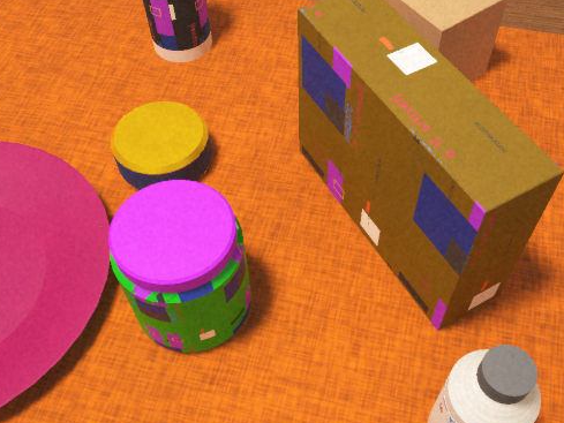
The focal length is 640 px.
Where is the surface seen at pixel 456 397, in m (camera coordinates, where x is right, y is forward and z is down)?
(0.102, 0.367, 0.108)

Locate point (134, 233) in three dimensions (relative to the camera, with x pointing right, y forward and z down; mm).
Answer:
(-95, 415, 14)

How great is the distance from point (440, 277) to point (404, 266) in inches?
1.96

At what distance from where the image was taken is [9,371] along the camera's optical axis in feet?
1.497

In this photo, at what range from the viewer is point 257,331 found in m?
0.485

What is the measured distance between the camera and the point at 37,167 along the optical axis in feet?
1.849

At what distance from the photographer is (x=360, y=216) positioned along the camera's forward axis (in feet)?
1.713

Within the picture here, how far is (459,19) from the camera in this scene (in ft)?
1.817

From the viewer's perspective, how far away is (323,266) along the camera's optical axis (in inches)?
20.33

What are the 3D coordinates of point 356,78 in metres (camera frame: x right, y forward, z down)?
(0.050, 0.428, -0.088)

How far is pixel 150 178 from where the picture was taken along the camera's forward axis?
1.782 feet

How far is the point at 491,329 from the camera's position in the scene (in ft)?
1.573

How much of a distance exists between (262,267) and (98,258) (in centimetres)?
12.9

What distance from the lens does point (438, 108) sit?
15.85 inches
